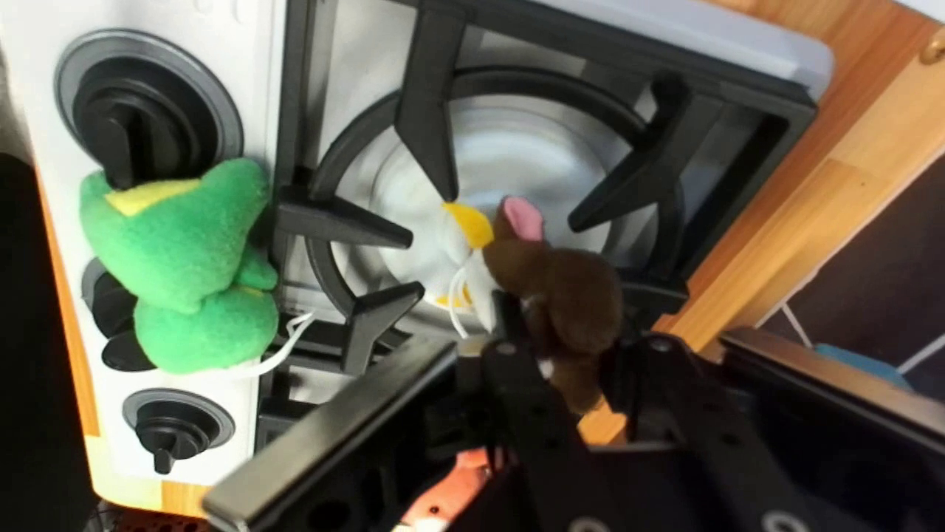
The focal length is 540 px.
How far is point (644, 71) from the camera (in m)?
0.135
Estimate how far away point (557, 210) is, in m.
0.165
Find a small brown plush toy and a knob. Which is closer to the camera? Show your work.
Small brown plush toy: at (562, 279), depth ≈ 14.3 cm
Knob: at (175, 429), depth ≈ 23.4 cm
Comparison: 14.3 < 23.4
Closer: small brown plush toy
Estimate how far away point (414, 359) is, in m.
0.124
